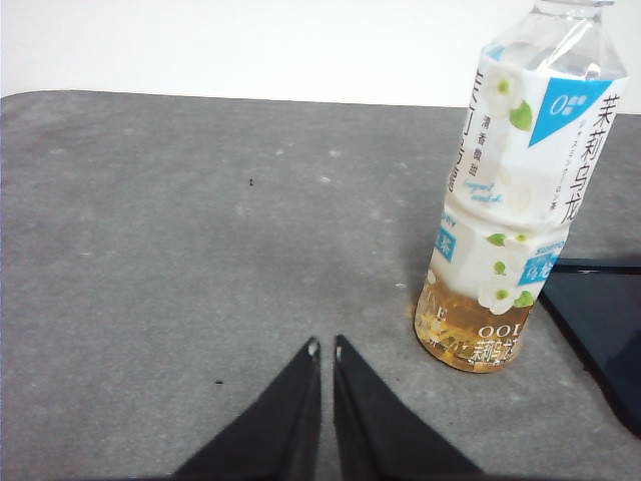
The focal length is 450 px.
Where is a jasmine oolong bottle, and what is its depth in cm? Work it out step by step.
Pixel: (513, 191)
Edges: (454, 163), (583, 198)
Apparent span = sqrt((583 - 454)^2 + (198 - 163)^2) = 134 px
Physical span: about 5.9 cm
Depth = focal length * physical span / apparent span = 450 * 5.9 / 134 = 19.8 cm
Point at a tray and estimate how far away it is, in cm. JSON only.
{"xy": [601, 332], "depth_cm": 30.5}
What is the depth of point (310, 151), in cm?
53.5
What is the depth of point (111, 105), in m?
0.621
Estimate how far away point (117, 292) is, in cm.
30.9
